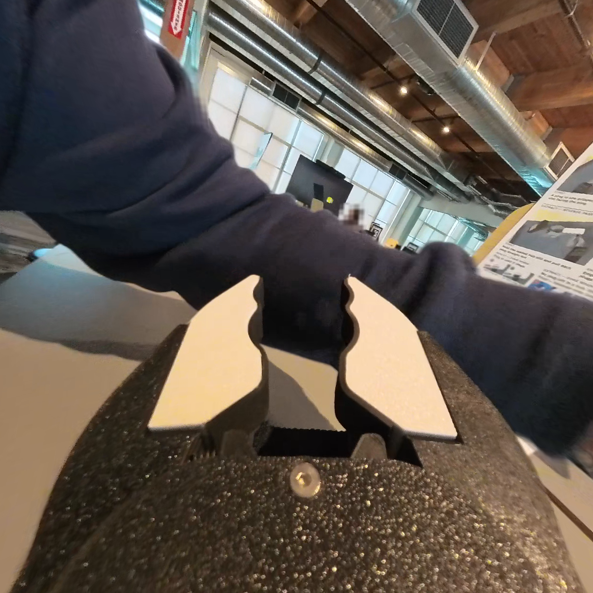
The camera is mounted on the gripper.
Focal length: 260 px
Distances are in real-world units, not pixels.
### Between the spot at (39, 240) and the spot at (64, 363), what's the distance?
Approximately 220.5 cm.

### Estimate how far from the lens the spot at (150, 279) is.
Approximately 20.8 cm.

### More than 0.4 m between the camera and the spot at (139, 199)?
No.

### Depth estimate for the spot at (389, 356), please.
Approximately 8.2 cm.

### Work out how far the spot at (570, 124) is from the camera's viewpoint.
Approximately 366.5 cm.

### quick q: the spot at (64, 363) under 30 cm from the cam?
Yes.

